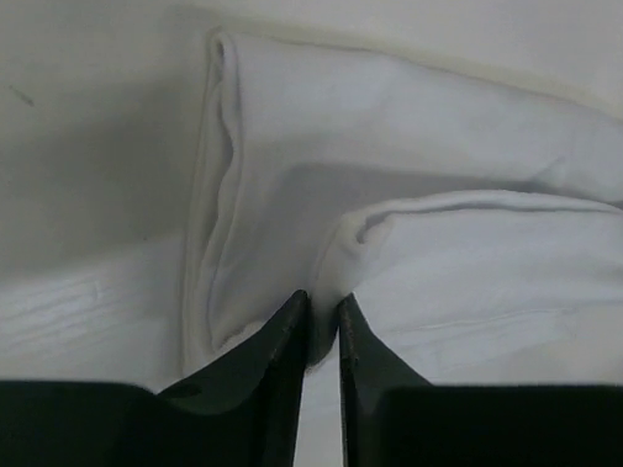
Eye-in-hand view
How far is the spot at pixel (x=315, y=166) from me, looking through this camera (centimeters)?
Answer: 18.7 cm
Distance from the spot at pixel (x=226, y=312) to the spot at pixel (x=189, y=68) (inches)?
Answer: 3.4 in
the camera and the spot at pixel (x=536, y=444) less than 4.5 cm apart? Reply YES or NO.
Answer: YES
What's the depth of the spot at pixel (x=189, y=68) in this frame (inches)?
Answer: 6.0 in
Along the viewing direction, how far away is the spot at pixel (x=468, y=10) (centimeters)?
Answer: 20.7 cm
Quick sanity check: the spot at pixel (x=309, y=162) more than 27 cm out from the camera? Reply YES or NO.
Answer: NO
